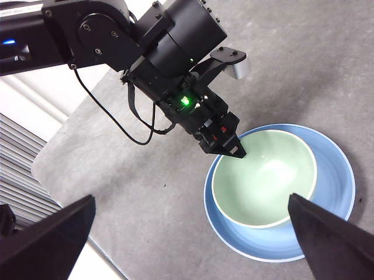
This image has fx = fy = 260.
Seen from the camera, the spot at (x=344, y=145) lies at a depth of 14.4 in.
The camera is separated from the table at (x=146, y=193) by 19.2 in.
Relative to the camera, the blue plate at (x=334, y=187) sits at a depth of 13.4 in.
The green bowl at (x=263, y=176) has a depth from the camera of 15.2 in.
